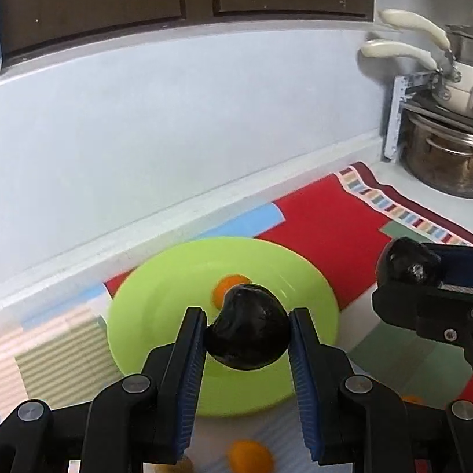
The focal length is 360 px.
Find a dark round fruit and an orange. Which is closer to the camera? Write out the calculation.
Dark round fruit: at (249, 334), depth ≈ 10.5 cm
Orange: at (249, 457), depth ≈ 20.7 cm
Compare the depths: 10.5 < 20.7
Closer to the camera: dark round fruit
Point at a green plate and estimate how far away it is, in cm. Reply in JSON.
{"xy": [181, 277], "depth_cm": 37.7}
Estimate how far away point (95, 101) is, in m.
0.289
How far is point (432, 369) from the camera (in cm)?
28.0
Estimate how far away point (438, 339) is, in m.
0.107
